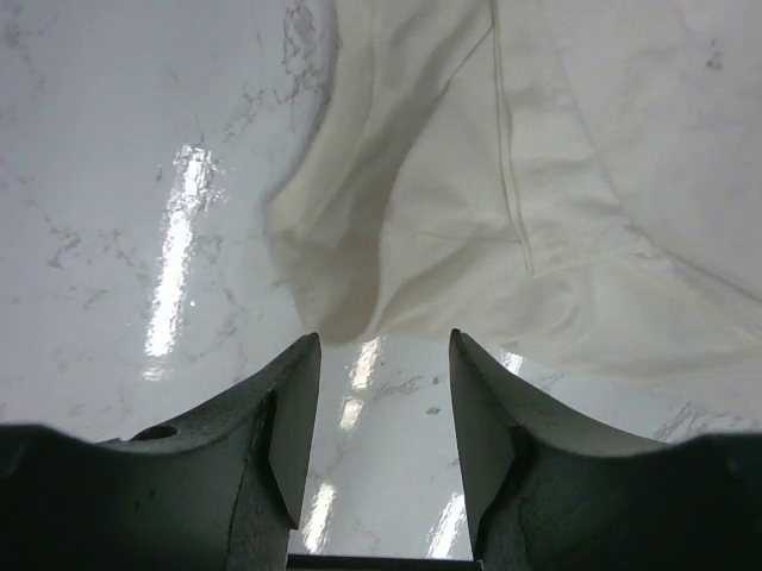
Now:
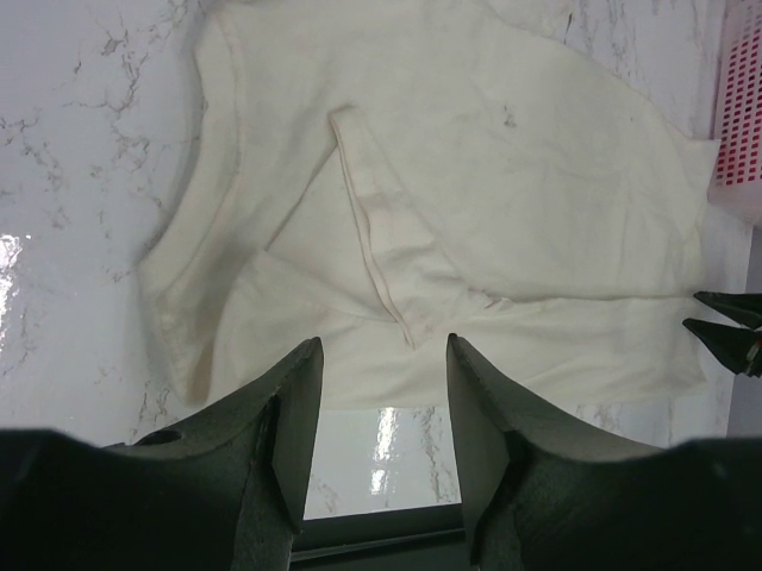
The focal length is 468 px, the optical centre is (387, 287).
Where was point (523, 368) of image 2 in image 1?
hidden
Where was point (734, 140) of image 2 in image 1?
out of view
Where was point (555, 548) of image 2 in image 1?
on the gripper
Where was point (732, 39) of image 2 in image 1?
out of view
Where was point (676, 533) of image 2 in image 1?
on the gripper
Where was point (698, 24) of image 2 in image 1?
out of view
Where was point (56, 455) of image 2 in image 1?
on the gripper
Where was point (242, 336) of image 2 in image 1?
hidden
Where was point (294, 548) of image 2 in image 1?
on the gripper
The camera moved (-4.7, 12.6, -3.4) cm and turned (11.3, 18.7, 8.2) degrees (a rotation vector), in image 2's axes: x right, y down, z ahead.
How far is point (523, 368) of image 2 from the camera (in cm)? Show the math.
Match in image 1: hidden, so can't triangulate
Estimated depth ≈ 45.3 cm
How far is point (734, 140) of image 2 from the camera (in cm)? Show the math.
Match in image 1: out of view, so can't triangulate
Estimated depth ≈ 62.0 cm
